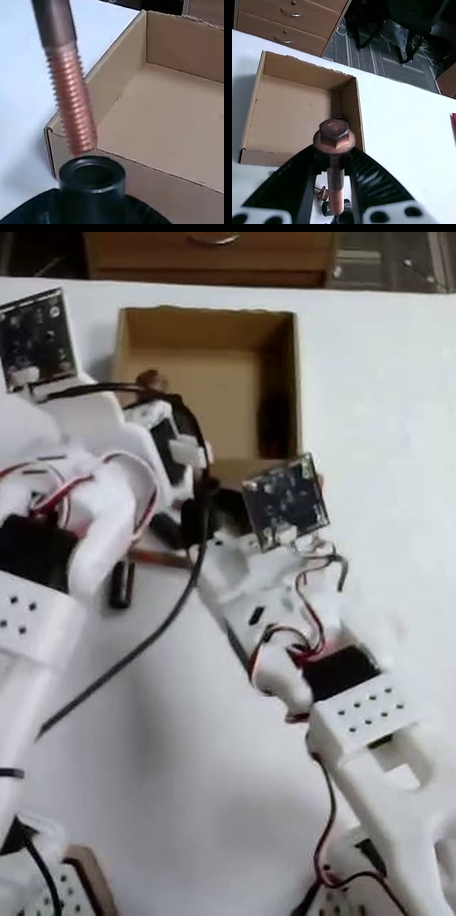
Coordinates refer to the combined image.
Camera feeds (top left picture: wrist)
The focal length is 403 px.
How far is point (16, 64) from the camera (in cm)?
36.9
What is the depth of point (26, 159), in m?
0.29
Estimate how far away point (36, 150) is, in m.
0.30
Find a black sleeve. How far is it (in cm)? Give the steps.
Position in the image: (93, 208)
Edge pixels: (62, 220), (123, 221)
Apparent size = √((123 − 62)² + (221 − 220)²) = 61 px
True size ≈ 1.9 cm
Distance = focal length × true size ÷ apparent size = 403 × 1.9 ÷ 61 = 12.6 cm
